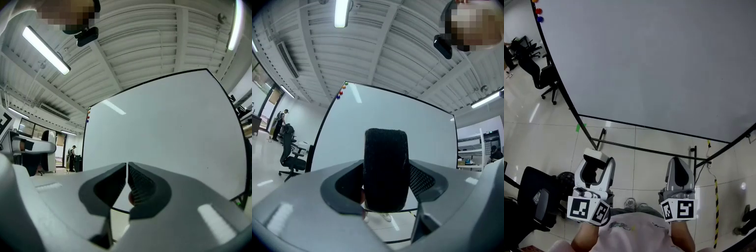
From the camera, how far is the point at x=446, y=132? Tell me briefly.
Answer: About 0.525 m from the camera.
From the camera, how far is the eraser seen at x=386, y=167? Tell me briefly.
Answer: About 0.089 m from the camera.
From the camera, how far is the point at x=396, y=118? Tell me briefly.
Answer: About 0.516 m from the camera.
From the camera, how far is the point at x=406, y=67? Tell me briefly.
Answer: About 1.329 m from the camera.
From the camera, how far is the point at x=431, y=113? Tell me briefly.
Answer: About 0.567 m from the camera.
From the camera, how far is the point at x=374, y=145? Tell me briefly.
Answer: About 0.096 m from the camera.
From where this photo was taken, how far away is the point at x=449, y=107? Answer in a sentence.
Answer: The depth is 1.980 m.
